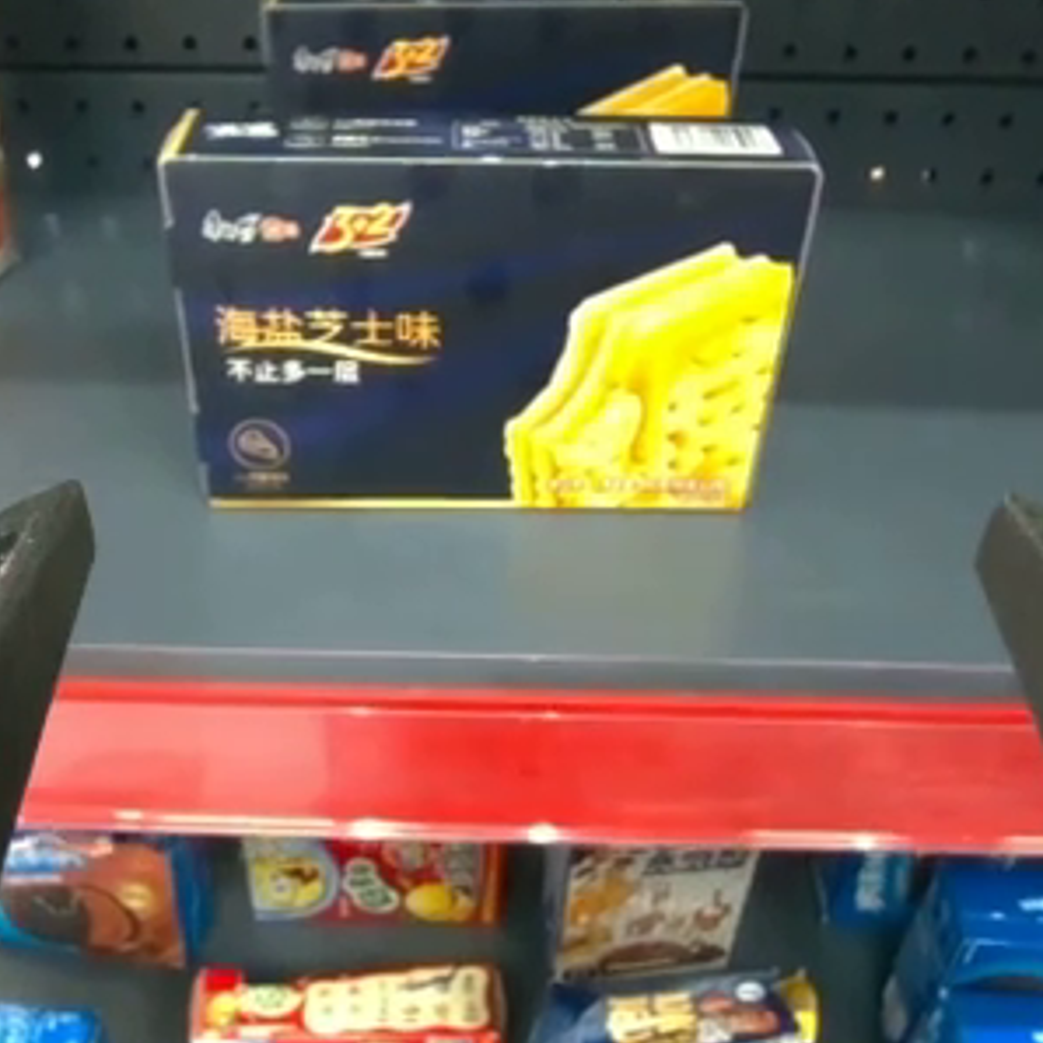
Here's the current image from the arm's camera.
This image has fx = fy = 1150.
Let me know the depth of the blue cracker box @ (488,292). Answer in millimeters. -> The blue cracker box @ (488,292) sits about 292 mm away.
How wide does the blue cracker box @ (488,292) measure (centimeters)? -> Around 10.3 cm across.
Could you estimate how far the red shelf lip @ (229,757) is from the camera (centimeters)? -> I'd say 29.1 cm.
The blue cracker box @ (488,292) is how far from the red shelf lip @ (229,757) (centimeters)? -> approx 13.6 cm
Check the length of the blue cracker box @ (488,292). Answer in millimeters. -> Maybe 157 mm.
